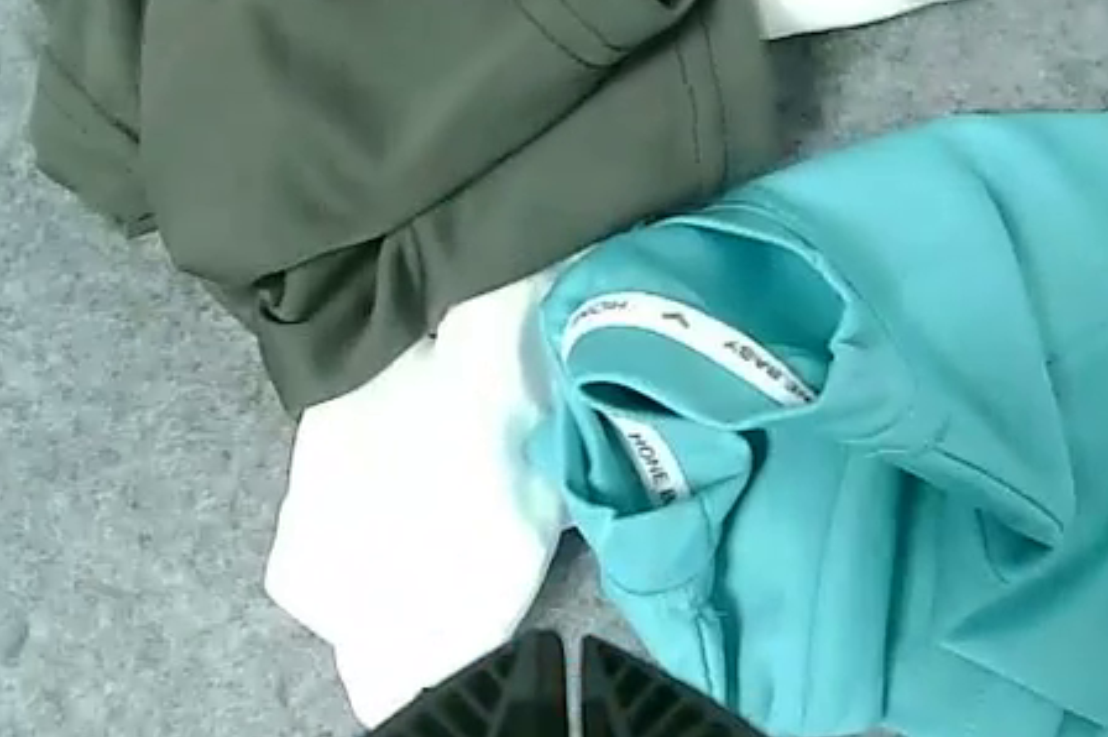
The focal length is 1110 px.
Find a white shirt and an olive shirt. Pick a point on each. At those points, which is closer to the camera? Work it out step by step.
White shirt: at (421, 530), depth ≈ 24.7 cm
Olive shirt: at (387, 87), depth ≈ 21.9 cm
Depths: 21.9 < 24.7
Closer: olive shirt
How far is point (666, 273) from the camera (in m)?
0.222
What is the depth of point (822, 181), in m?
0.231
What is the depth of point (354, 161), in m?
0.221
